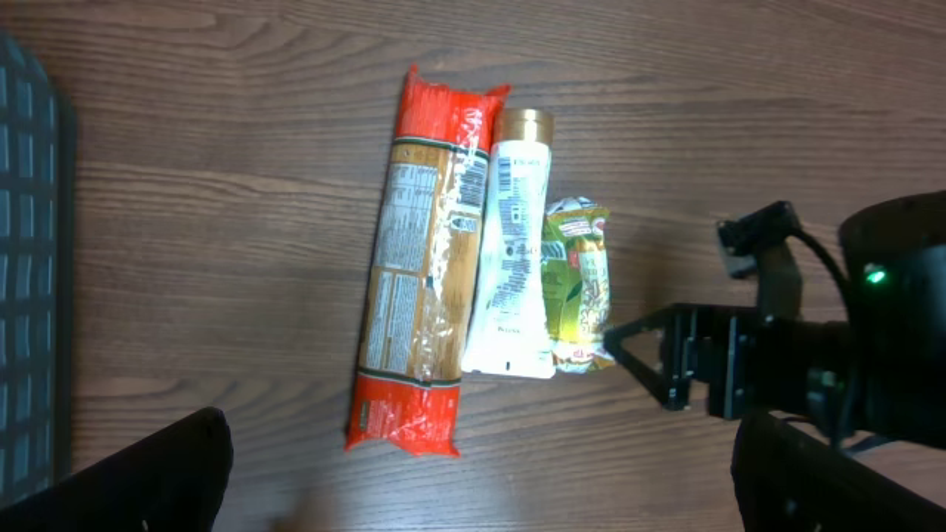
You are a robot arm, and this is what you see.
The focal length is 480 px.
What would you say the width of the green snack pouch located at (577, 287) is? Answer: 0.051m.
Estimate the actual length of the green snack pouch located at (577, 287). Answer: 0.139m.
